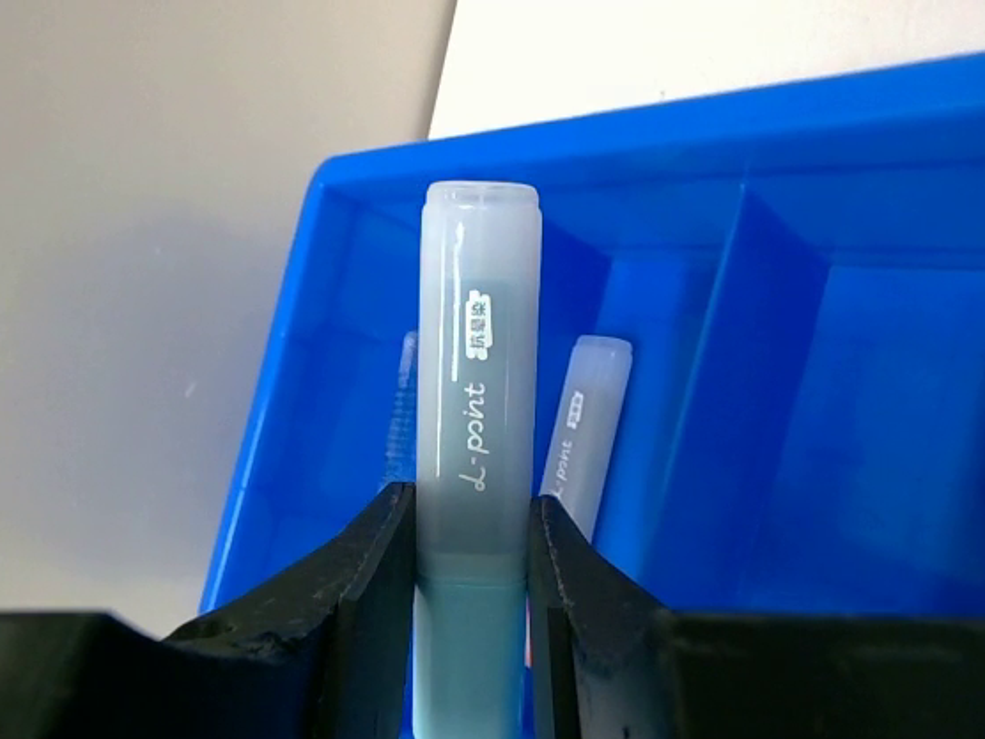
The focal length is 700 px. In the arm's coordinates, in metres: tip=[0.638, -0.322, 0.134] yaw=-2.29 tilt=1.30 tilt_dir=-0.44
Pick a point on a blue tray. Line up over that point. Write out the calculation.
Blue tray: pixel (826, 261)
Going straight down, the gripper lands at: (706, 553)
Gap right in the picture ≈ 0.050 m
Gap up in the picture ≈ 0.077 m
Picture right, in the arm's axes = (cos(yaw), sin(yaw)) = (cos(-2.29), sin(-2.29)) = (-0.659, -0.752)
Picture up, in the arm's axes = (-sin(yaw), cos(yaw)) = (0.752, -0.659)
Move = gap right × picture right + gap up × picture up = 0.050 × (-0.659, -0.752) + 0.077 × (0.752, -0.659) = (0.025, -0.088) m
Target = tip + move = (0.638, -0.322) + (0.025, -0.088) = (0.663, -0.410) m
Length of the move = √(0.025² + (-0.088)²) = 0.091 m
Lined up before moving (within 0.02 m)? 0.091 ≥ 0.02, so no
